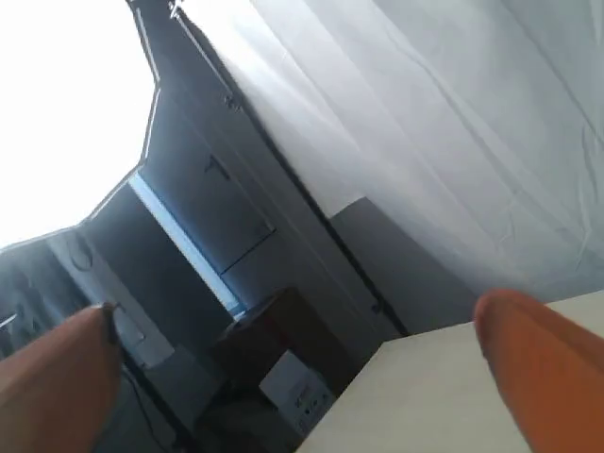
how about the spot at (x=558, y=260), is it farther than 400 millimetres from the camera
Yep.

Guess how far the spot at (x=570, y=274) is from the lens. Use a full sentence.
The image puts the spot at (x=570, y=274) at a depth of 842 millimetres.

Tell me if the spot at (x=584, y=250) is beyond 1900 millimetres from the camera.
Nope.

